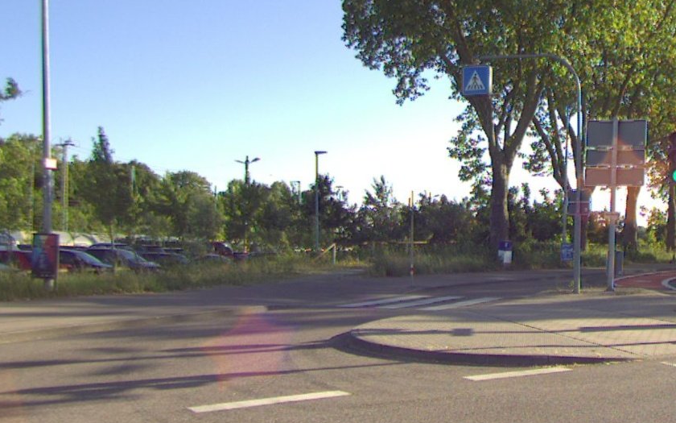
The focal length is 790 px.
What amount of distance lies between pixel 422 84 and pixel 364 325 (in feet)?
101

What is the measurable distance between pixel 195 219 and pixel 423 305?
24638mm

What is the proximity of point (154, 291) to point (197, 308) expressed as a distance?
3.25 metres

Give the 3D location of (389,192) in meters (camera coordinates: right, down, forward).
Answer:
(3.31, -1.13, 49.58)

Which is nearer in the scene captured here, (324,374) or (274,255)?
(324,374)

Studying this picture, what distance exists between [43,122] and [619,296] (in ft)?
43.5

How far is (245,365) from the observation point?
919 centimetres

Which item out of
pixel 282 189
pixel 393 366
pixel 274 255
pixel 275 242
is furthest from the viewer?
pixel 282 189

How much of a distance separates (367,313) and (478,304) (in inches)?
105

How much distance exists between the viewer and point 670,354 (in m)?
9.79

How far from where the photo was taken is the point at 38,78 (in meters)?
17.6

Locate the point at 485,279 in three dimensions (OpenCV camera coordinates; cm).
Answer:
(514, 225, 2702)

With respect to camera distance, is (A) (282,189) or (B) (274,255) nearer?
(B) (274,255)

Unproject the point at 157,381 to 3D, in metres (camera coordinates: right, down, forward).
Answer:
(-1.77, 1.65, 8.36)

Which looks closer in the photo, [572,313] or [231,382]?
[231,382]

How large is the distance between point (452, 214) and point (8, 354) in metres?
34.0

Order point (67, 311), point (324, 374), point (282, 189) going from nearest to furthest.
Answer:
point (324, 374), point (67, 311), point (282, 189)

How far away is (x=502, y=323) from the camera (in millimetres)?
12839

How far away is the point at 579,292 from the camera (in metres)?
19.3

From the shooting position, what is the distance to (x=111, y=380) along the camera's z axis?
8.42 meters

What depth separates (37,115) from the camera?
693 inches

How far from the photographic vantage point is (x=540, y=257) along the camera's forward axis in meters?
38.5

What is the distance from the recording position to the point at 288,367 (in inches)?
356
